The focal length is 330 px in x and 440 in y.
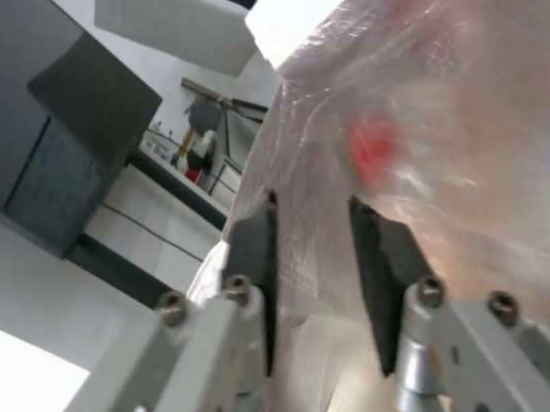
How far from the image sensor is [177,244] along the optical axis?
3.733 feet

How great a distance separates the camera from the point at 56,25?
3.579ft

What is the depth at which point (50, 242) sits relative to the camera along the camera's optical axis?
613mm

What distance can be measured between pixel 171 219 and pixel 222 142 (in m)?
1.00

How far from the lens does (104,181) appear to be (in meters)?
0.75

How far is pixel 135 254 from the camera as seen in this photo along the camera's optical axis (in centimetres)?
95.7

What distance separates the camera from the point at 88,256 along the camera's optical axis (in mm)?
702

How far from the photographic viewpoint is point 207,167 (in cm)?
187.9

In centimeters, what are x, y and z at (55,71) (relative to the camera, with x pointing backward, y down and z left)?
(-89.4, -26.9, 58.4)

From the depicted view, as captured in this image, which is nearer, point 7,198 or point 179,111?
point 7,198

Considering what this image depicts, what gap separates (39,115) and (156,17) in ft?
2.65

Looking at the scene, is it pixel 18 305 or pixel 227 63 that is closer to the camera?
pixel 18 305

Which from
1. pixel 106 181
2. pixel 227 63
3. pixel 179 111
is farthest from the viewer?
pixel 179 111

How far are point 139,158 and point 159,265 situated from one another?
1.154 feet

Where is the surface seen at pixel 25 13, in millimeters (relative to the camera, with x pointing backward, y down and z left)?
(-990, -423, 727)

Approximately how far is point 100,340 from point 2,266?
0.714ft

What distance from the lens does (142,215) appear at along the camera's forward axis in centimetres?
109.9
